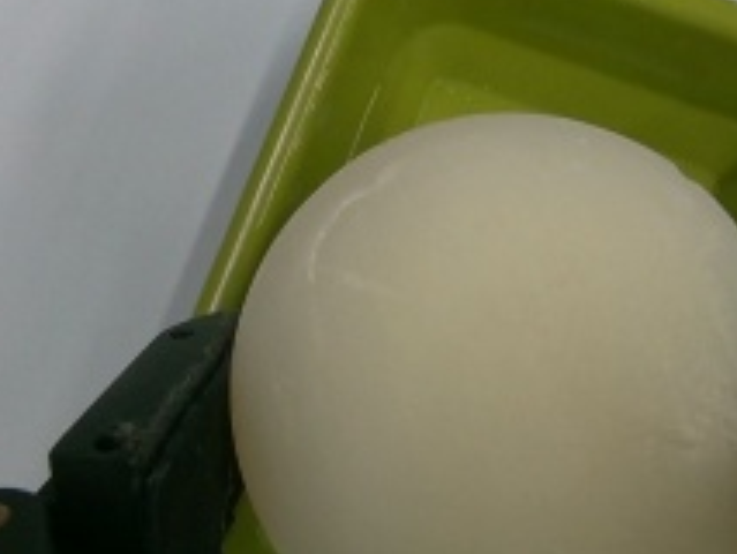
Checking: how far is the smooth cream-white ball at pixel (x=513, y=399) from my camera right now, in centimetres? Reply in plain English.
Seen from the camera, the smooth cream-white ball at pixel (x=513, y=399) lies at a depth of 7.4cm.

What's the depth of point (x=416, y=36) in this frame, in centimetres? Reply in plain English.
Point (x=416, y=36) has a depth from the camera of 13.8cm.

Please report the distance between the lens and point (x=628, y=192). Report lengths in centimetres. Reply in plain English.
Along the camera's viewing axis, point (x=628, y=192) is 7.6cm out.

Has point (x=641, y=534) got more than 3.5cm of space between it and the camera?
Yep.

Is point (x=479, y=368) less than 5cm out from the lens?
Nope.

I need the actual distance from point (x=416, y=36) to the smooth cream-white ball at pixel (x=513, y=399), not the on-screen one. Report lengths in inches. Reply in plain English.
The estimated distance from the smooth cream-white ball at pixel (x=513, y=399) to point (x=416, y=36) is 3.4in.

